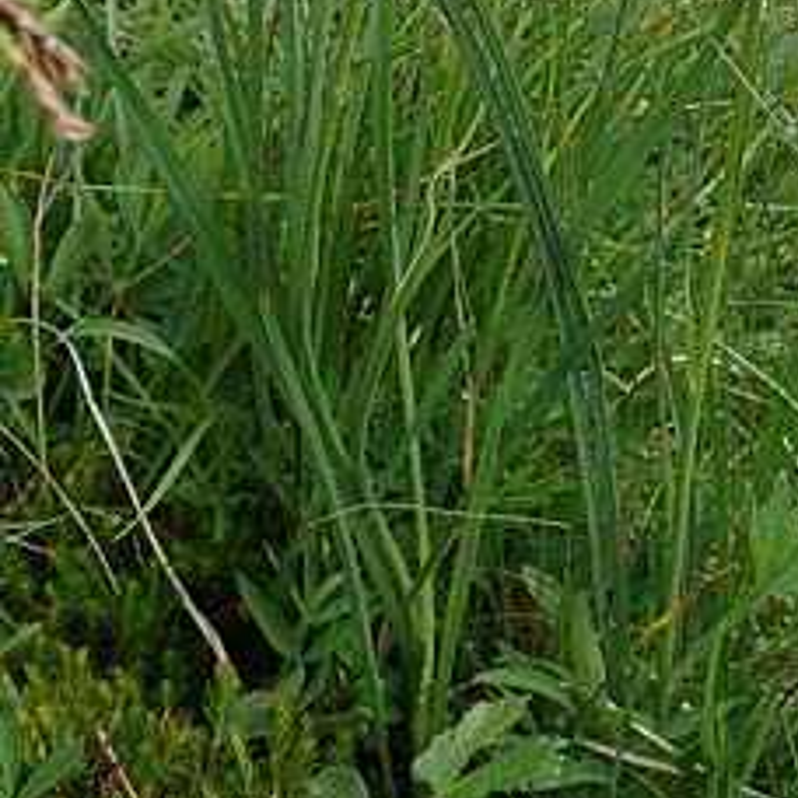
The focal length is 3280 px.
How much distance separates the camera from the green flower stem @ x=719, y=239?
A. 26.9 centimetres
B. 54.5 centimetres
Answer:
B.
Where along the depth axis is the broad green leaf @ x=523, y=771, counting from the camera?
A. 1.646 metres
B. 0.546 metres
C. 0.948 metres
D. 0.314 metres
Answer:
B.
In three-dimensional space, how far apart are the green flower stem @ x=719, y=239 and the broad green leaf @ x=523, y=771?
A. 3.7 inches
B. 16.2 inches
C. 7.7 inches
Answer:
A.
